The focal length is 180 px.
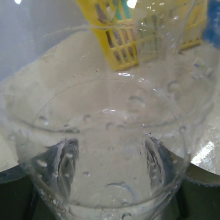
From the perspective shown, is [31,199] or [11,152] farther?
[11,152]

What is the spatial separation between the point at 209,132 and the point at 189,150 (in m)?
0.043

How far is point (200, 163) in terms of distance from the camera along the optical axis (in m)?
0.249

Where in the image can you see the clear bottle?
(110,114)

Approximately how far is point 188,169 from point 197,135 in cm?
22.0

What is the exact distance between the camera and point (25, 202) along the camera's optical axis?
6.9 cm

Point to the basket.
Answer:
[121, 50]

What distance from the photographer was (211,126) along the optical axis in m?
0.277

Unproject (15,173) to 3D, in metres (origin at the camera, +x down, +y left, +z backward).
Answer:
(0.027, 0.040, -0.079)

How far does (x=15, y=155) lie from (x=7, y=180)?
1.075ft

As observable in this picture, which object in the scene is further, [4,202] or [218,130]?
[218,130]

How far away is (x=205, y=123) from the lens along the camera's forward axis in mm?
283

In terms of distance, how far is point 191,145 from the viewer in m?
0.274

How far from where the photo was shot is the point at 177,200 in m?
0.069

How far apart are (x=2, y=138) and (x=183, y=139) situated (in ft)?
1.213

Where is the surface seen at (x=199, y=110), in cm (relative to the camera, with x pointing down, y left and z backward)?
(0.0, -15.5, -29.9)

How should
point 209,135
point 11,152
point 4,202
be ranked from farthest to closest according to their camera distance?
point 11,152
point 209,135
point 4,202

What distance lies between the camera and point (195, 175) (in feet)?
0.231

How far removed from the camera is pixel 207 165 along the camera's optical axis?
24.5 centimetres
